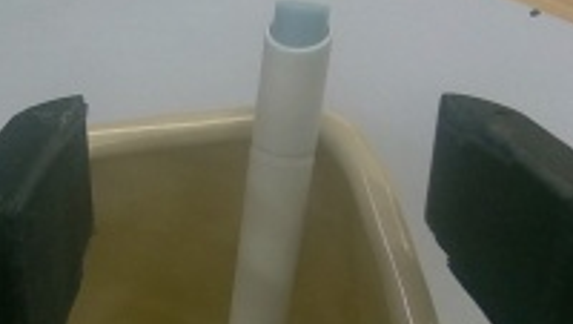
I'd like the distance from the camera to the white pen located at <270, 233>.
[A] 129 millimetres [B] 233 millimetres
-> A
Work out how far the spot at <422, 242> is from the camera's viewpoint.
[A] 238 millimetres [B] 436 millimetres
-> A
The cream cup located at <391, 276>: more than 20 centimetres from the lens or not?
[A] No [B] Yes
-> A
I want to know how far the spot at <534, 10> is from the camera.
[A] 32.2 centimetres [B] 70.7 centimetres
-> A
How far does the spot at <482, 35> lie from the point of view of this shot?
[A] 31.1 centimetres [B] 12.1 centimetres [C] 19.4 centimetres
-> A
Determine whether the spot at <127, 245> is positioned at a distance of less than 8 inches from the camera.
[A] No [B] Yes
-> B
